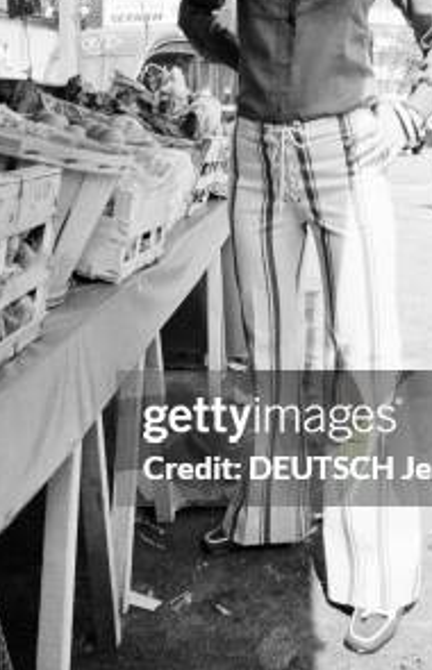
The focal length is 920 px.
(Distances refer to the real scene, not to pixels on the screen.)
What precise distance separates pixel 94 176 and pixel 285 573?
4.90 ft

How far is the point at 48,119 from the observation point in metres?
2.82

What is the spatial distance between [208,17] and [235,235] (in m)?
0.71

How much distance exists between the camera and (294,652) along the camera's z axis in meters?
2.54

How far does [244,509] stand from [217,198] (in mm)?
1697

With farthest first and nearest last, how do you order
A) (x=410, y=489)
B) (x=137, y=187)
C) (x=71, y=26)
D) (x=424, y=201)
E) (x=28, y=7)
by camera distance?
1. (x=424, y=201)
2. (x=71, y=26)
3. (x=28, y=7)
4. (x=410, y=489)
5. (x=137, y=187)

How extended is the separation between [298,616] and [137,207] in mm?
1268

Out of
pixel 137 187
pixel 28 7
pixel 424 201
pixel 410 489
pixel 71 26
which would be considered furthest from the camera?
pixel 424 201

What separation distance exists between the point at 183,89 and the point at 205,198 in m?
1.13

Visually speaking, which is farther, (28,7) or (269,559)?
(28,7)

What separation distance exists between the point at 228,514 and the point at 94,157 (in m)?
1.48

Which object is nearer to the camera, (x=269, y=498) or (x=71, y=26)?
(x=269, y=498)

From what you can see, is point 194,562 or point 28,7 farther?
point 28,7

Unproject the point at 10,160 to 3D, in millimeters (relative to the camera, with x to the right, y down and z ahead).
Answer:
(-434, -369, 1918)

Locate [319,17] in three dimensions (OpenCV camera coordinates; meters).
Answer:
(0.26, -0.81, 2.25)

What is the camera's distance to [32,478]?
61.4 inches

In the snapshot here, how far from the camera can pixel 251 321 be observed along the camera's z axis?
8.65 feet

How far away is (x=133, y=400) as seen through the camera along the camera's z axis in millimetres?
2733

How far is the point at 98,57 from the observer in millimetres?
22259

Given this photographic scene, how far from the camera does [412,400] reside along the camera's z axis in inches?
174

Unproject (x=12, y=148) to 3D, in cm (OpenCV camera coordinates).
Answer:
(-42, -39, 188)

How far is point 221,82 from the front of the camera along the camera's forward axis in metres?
17.1

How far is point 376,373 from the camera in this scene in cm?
248
